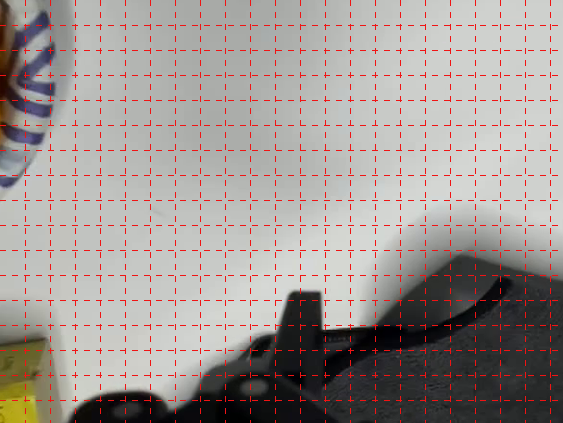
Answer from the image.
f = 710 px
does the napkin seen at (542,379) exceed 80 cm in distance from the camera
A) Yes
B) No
B) No
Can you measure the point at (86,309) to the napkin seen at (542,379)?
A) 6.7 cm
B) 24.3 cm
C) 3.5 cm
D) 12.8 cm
B) 24.3 cm
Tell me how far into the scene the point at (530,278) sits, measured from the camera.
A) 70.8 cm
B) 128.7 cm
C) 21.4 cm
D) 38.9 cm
D) 38.9 cm
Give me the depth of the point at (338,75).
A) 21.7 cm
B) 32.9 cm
B) 32.9 cm
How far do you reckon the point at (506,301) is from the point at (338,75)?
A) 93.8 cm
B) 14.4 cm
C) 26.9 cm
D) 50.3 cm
B) 14.4 cm
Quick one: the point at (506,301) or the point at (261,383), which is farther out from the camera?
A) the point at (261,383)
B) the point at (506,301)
B) the point at (506,301)
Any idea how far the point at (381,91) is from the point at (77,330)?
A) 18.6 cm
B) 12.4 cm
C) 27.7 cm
A) 18.6 cm
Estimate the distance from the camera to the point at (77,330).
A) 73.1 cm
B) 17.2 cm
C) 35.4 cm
C) 35.4 cm
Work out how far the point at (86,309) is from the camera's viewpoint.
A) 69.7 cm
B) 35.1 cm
B) 35.1 cm
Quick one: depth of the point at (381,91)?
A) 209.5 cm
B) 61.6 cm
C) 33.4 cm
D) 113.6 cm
C) 33.4 cm
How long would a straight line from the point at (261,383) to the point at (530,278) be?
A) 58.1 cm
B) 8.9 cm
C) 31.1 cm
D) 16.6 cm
C) 31.1 cm
